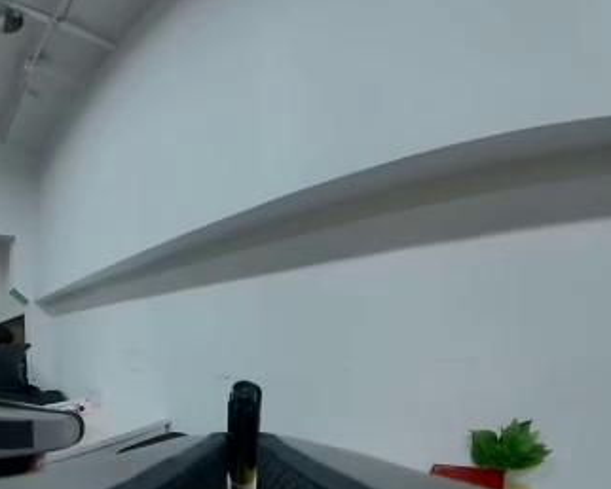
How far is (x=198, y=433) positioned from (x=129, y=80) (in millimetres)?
1896

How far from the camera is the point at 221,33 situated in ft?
3.376

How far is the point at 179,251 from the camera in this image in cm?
109.3

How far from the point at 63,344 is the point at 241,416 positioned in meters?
2.695

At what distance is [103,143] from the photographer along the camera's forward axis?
1421 mm

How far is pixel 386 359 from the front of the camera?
0.713 meters

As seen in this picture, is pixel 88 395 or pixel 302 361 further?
pixel 88 395

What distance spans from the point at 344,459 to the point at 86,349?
2.181m

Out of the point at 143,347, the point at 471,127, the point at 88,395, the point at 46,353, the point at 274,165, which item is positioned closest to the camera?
the point at 471,127

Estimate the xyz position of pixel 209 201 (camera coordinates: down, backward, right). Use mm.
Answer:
(-141, -875, -297)

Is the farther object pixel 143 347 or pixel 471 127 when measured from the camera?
pixel 143 347

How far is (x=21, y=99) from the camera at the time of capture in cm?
171.2

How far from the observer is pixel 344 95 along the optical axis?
71.9 cm

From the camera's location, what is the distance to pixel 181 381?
1.032m

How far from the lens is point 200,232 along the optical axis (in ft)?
3.003

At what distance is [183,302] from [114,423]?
0.656 m

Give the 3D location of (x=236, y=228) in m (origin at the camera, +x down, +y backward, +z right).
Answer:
(-0.057, -0.932, -0.225)

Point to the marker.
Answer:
[243,463]
